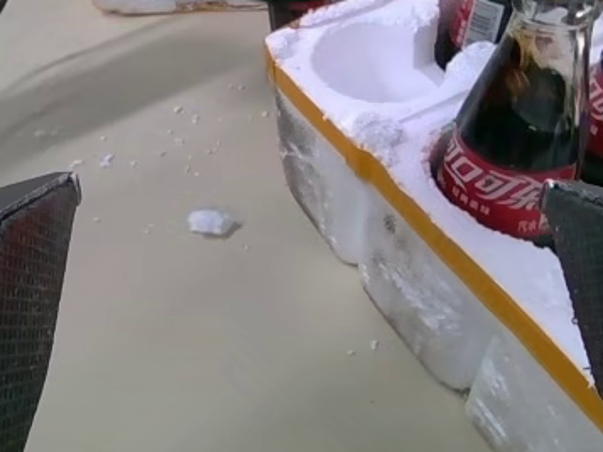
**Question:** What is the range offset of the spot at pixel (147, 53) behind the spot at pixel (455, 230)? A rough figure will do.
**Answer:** By about 24 cm.

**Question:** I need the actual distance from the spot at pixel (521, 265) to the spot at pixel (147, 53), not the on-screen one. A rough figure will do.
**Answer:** ~35 cm

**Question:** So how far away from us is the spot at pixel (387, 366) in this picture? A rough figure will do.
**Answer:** Maybe 33 cm.

